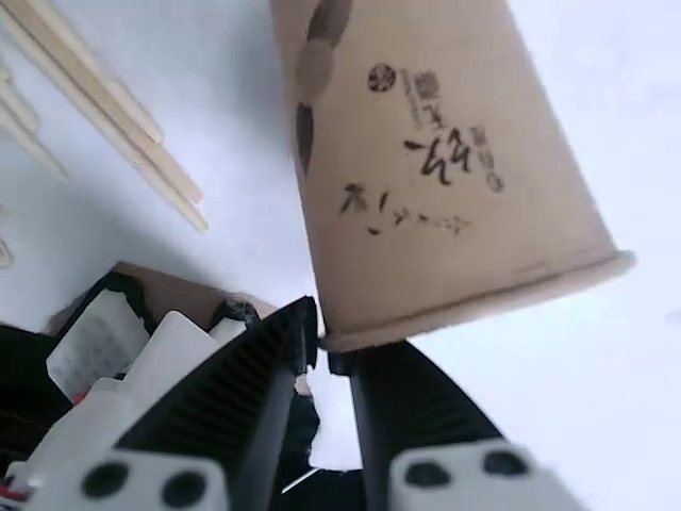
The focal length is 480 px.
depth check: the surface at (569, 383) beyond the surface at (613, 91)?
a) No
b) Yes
b
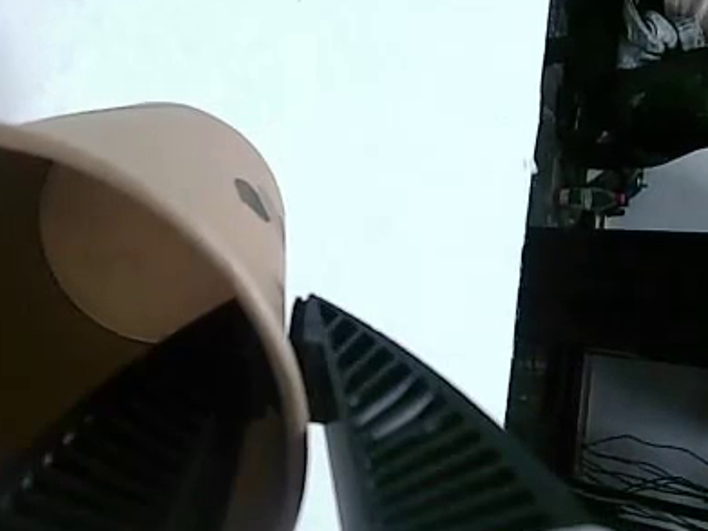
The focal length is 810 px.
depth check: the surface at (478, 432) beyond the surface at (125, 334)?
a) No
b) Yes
a
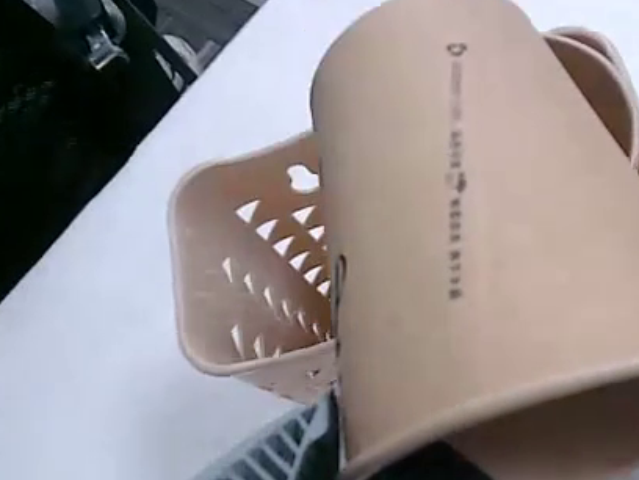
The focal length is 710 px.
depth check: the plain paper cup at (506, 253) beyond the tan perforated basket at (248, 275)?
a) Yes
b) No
b
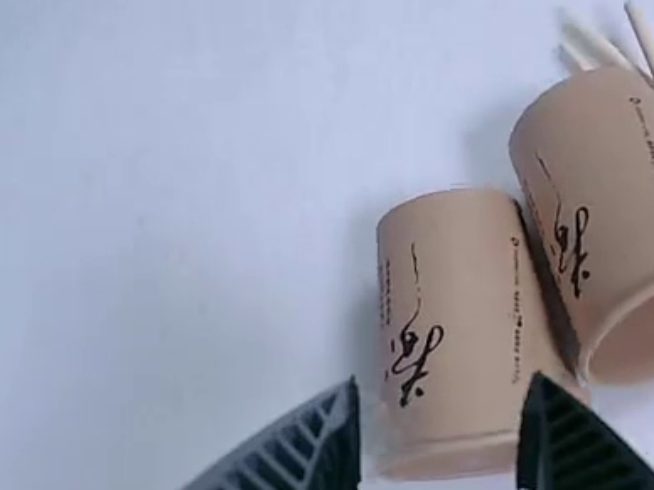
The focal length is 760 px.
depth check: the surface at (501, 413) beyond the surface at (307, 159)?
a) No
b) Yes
a
